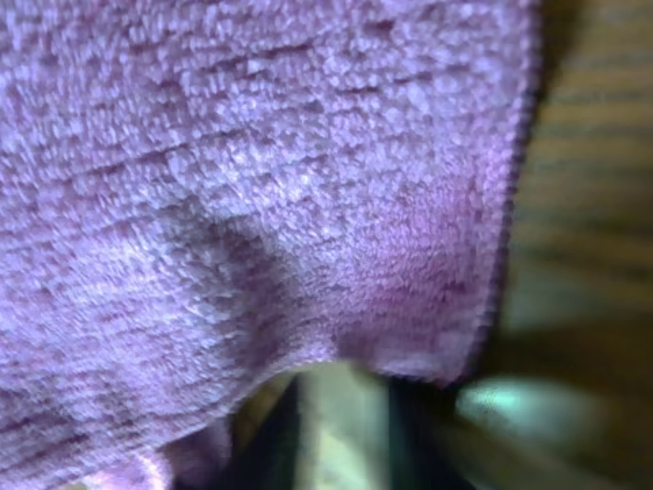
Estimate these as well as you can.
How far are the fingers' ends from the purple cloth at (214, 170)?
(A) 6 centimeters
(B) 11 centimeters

A

